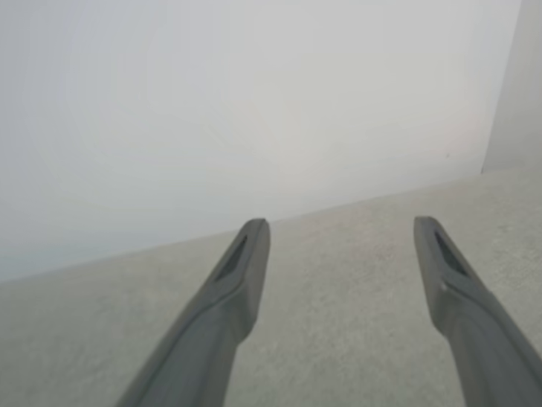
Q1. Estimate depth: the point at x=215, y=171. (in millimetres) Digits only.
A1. 486

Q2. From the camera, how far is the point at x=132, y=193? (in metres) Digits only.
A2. 0.470

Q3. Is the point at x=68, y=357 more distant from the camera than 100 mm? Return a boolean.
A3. True

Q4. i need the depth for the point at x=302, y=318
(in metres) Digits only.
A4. 0.224

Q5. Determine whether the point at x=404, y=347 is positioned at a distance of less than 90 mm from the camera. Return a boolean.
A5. False

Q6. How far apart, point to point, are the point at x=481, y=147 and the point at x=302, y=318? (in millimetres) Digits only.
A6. 568

